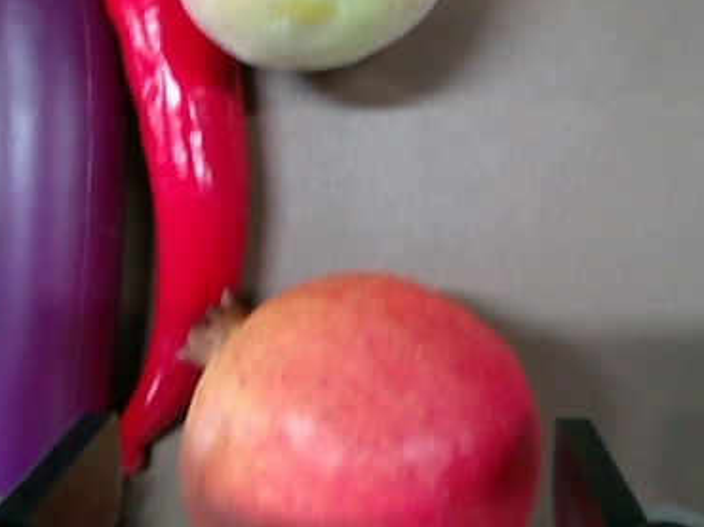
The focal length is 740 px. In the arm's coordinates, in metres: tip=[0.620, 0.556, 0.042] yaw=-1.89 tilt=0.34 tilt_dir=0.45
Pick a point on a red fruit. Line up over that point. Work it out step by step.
Red fruit: at (360, 438)
Going straight down, the gripper lands at: (344, 432)
Offset right in the picture ≈ 0.013 m
Offset up in the picture ≈ 0.006 m
Picture right, in the arm's axes = (cos(yaw), sin(yaw)) = (cos(-1.89), sin(-1.89)) = (-0.314, -0.949)
Picture up, in the arm's axes = (-sin(yaw), cos(yaw)) = (0.949, -0.314)
Move = offset right · picture right + offset up · picture up = 0.013 · (-0.314, -0.949) + 0.006 · (0.949, -0.314) = (0.002, -0.014) m
New position = tip + move = (0.620, 0.556) + (0.002, -0.014) = (0.622, 0.542) m
Length of the move = √(0.002² + (-0.014)²) = 0.014 m
Already lined up (within 0.02 m)? 0.014 < 0.02, so yes
